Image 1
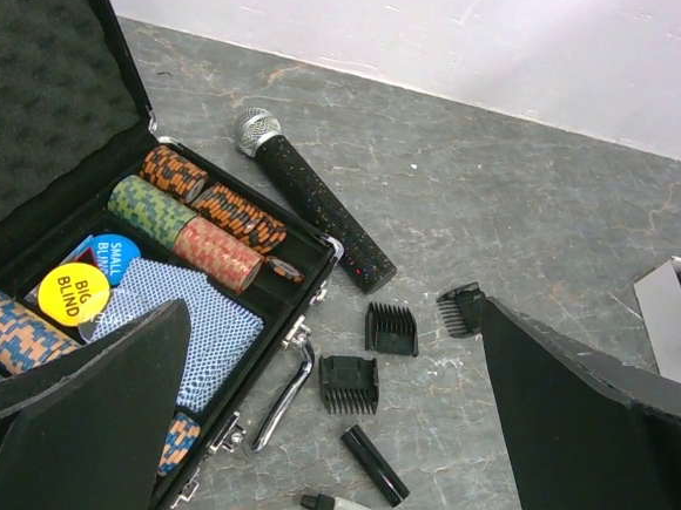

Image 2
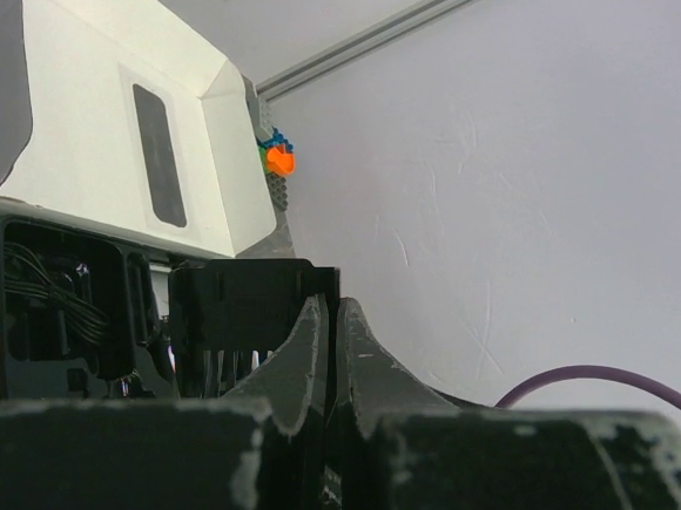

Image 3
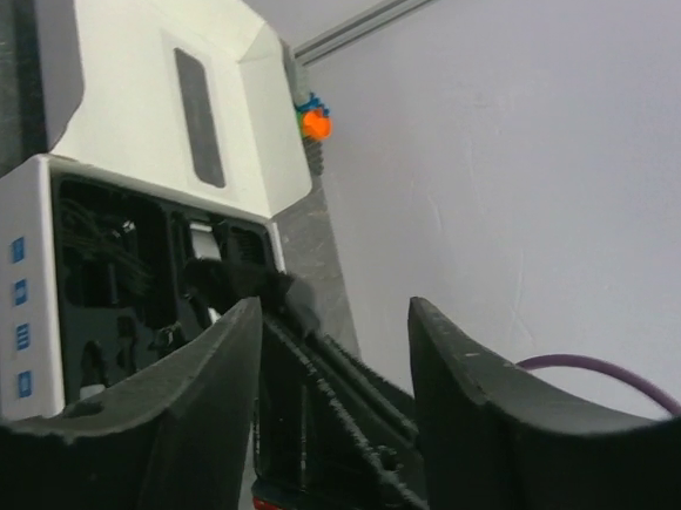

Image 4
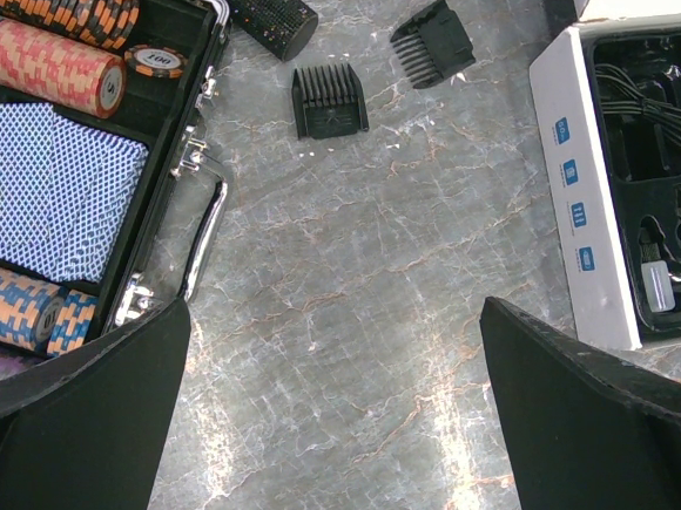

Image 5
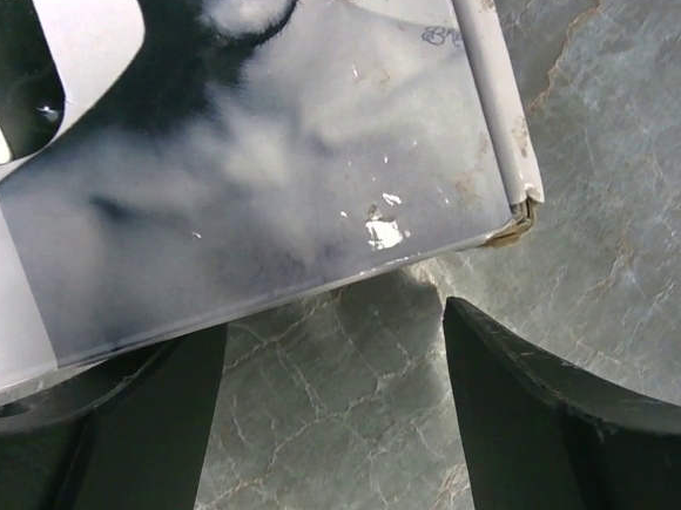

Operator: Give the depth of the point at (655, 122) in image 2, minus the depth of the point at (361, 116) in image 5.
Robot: 57.7 cm
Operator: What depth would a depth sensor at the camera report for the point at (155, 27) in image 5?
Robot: ~9.8 cm
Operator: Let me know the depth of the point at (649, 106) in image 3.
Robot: ~67.6 cm
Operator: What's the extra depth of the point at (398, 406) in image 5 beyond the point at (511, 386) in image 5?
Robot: ~6.9 cm
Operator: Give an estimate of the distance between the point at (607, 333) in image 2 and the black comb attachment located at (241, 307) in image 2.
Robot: ~65.2 cm
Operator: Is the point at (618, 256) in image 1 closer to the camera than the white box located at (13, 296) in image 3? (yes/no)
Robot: no
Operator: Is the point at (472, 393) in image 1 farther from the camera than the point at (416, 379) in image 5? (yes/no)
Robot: yes
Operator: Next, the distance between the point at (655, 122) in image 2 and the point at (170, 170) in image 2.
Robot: ~62.6 cm
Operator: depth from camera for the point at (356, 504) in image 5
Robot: ~16.2 cm
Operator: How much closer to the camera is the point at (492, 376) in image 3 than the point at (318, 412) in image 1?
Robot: 33.0 cm
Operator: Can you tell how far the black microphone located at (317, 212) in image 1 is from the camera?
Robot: ~49.3 cm
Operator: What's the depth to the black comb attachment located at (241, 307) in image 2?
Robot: ~15.2 cm
